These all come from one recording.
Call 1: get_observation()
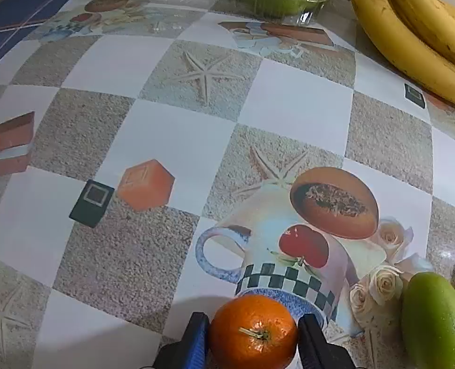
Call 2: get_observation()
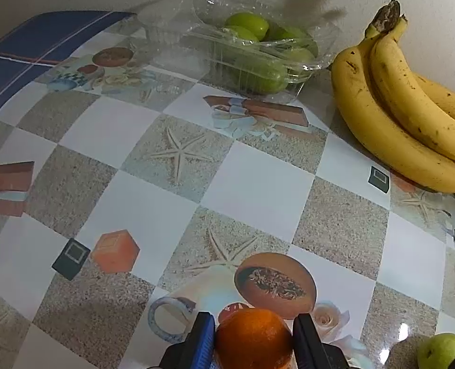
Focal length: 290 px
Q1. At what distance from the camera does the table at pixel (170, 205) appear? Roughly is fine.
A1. 19 cm

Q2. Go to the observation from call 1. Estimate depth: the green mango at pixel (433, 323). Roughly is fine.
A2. 10 cm

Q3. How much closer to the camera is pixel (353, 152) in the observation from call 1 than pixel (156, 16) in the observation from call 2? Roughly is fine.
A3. 10 cm

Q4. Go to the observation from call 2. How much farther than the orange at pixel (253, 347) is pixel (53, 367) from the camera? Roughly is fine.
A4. 3 cm

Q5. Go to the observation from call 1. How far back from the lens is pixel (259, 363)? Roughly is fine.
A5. 9 cm

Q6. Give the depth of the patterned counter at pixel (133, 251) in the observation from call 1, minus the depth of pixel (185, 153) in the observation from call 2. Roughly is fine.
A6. -8 cm

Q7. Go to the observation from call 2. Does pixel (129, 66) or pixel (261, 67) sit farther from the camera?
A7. Pixel (129, 66)

